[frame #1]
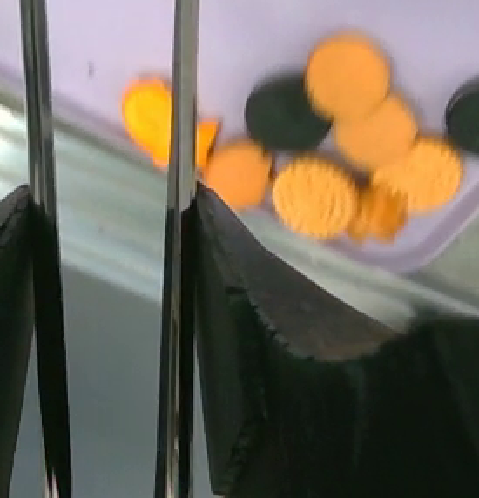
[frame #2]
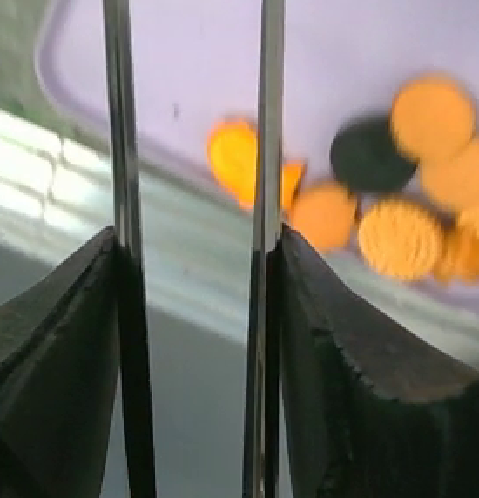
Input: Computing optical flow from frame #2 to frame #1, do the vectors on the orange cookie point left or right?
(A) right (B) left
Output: B
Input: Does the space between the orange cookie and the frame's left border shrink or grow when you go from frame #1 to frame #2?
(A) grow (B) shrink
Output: A
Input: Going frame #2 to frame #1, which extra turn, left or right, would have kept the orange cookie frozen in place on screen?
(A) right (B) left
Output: B
